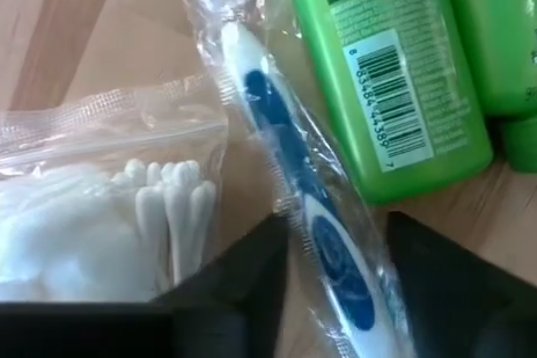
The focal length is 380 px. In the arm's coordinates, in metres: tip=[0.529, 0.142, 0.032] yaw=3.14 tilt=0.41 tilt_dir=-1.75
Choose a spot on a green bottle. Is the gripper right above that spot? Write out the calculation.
Green bottle: pixel (377, 26)
Where the gripper would land: (339, 234)
Error right in the picture ≈ 0.006 m
Error up in the picture ≈ 0.052 m
Picture right, in the arm's axes = (cos(yaw), sin(yaw)) = (cos(3.14), sin(3.14)) = (-1.000, 0.002)
Picture up, in the arm's axes = (-sin(yaw), cos(yaw)) = (-0.002, -1.000)
Move = error right × picture right + error up × picture up = 0.006 × (-1.000, 0.002) + 0.052 × (-0.002, -1.000) = (-0.006, -0.052) m
Goal = tip + move = (0.529, 0.142) + (-0.006, -0.052) = (0.523, 0.090) m
Distance to move = √((-0.006)² + (-0.052)²) = 0.052 m
Lined up (within 0.02 m)? 0.052 ≥ 0.02, so no
